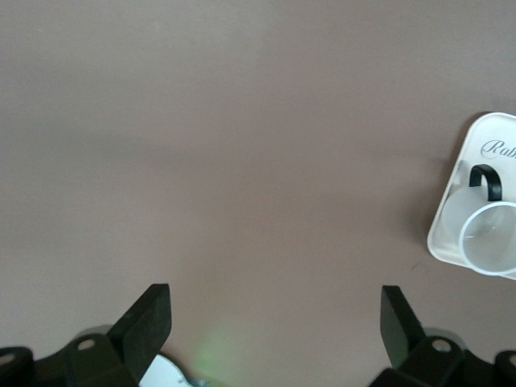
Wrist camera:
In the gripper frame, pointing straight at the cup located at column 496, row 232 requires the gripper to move down.
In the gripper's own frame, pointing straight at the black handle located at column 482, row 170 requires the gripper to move up.
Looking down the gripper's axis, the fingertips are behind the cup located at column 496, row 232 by 32.9 centimetres.
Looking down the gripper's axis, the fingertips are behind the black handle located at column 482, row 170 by 27.6 centimetres.
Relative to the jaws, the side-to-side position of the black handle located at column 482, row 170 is 23.6 centimetres right.
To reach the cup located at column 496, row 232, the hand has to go right.
